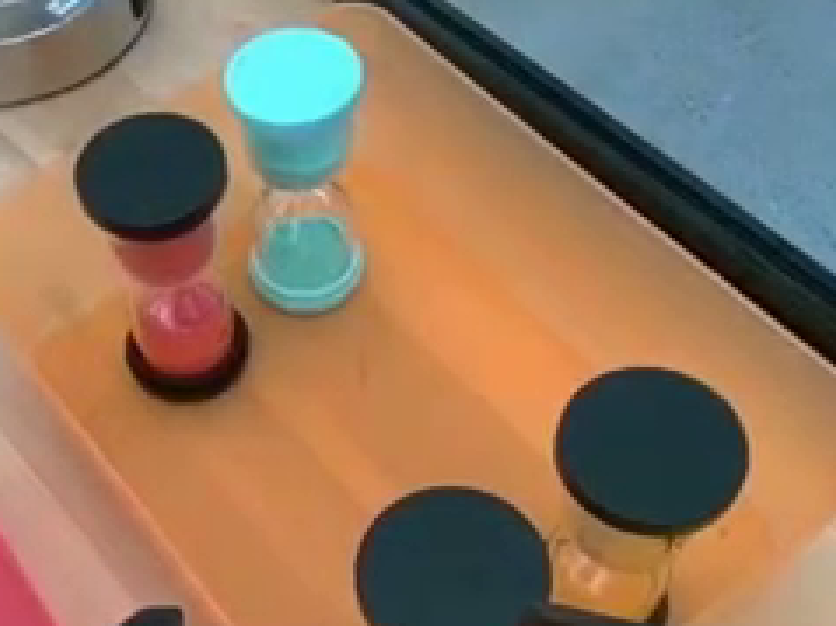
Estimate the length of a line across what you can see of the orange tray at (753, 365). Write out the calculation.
Actual size ≈ 20.4 cm
Edge pixels: (162, 555), (618, 201)
Apparent size = √((618 - 162)² + (555 - 201)²) = 577 px
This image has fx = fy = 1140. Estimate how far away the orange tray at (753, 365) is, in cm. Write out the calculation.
Depth = focal length × actual size / apparent size = 1140 × 20.4 / 577 = 40.3 cm
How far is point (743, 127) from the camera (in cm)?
153.2
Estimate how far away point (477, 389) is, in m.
0.413
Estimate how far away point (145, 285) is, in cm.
37.5
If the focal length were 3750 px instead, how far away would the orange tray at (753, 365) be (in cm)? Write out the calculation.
Depth = focal length × actual size / apparent size = 3750 × 20.4 / 577 = 132.6 cm
